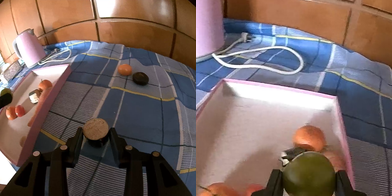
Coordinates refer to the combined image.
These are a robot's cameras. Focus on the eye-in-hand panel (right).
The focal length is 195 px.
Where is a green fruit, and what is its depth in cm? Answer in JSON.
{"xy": [308, 178], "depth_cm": 10.5}
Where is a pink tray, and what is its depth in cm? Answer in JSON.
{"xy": [278, 90], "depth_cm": 29.4}
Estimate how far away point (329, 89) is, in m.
0.365
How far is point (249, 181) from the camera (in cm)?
19.6
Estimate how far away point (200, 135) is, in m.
0.215
